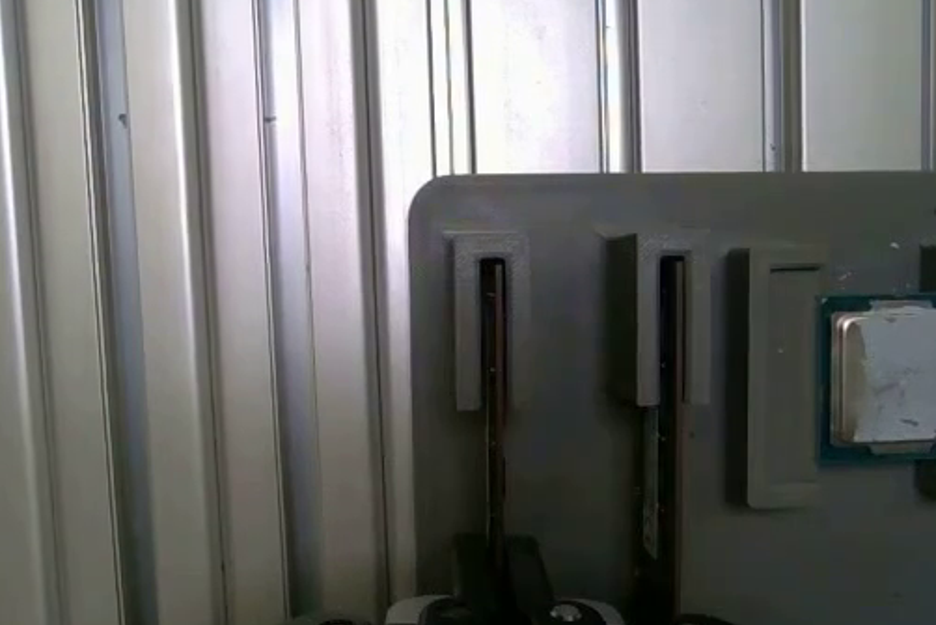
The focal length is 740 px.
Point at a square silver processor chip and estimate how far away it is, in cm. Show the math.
Position in the image: (899, 355)
Edges: (900, 448), (903, 305)
Size in the image = sqrt((903 - 900)**2 + (448 - 305)**2) = 143 px
Real size ~ 3.1 cm
Distance = focal length * real size / size in the image = 740 * 3.1 / 143 = 16.0 cm
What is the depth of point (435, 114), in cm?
17.0
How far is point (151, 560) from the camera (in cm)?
17.4
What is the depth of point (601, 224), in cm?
16.2
